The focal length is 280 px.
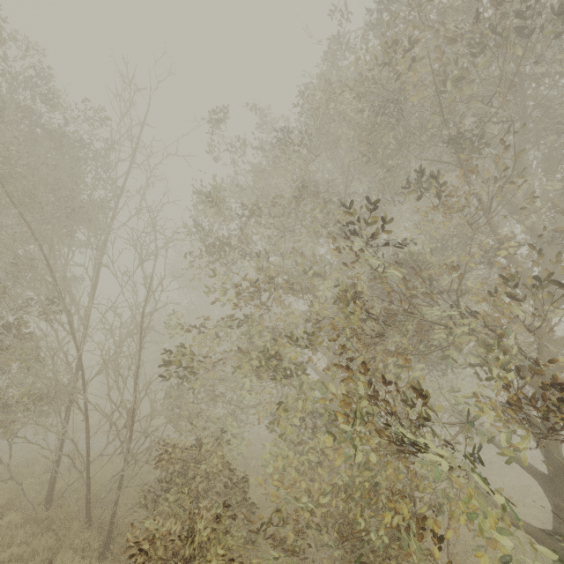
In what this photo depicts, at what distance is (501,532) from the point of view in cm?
238

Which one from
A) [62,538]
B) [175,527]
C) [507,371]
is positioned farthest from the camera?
[62,538]

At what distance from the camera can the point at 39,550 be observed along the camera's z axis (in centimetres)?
594

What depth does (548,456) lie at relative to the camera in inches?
208

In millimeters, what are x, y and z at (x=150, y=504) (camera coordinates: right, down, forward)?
(-3141, 5305, 6723)

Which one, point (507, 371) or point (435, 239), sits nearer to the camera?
point (507, 371)

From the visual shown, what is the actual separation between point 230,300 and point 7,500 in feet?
28.4

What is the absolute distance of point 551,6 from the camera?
12.4ft

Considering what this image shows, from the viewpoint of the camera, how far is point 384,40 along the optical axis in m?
4.75

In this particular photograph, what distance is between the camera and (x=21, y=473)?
882cm

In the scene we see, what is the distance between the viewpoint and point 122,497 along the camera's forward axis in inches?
333

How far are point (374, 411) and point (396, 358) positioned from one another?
1556 mm

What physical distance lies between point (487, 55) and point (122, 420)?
64.9ft

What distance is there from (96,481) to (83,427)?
8.24 metres

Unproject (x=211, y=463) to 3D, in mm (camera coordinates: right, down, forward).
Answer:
(-1633, 4222, 6574)

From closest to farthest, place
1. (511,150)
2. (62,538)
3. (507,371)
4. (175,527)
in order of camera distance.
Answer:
(507,371) → (175,527) → (62,538) → (511,150)

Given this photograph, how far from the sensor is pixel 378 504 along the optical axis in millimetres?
5980

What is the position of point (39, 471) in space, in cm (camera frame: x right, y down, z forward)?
(-836, 654, 971)

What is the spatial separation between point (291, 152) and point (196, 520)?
8.63 m

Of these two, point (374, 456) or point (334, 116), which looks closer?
point (374, 456)

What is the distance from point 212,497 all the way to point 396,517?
18.8 feet

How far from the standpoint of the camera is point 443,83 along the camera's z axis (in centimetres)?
490

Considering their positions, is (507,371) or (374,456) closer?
(374,456)
